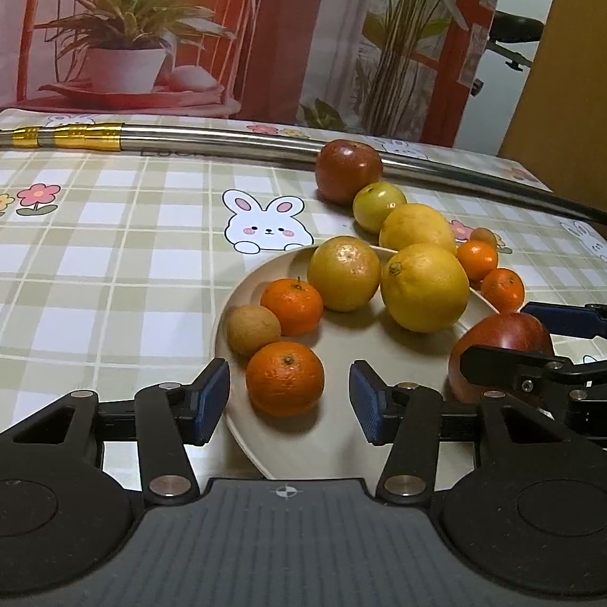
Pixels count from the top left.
Ignore everything else; how wide is the small orange at <284, 374>?
roughly 0.036 m
Estimate, in the real 3D scene, the distance from the lemon at <423, 280> to the small orange at <284, 374>.
roughly 0.102 m
For this image, determine the depth of the yellow-green fruit at <378, 198>.
roughly 0.322 m
